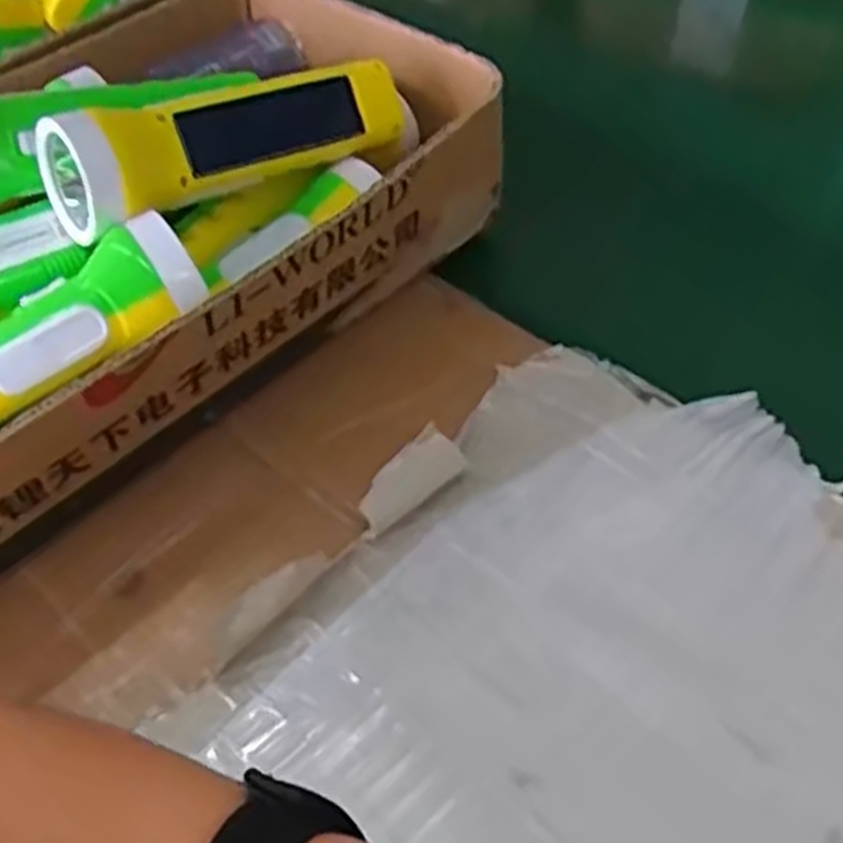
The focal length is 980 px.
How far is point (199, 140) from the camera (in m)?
0.413
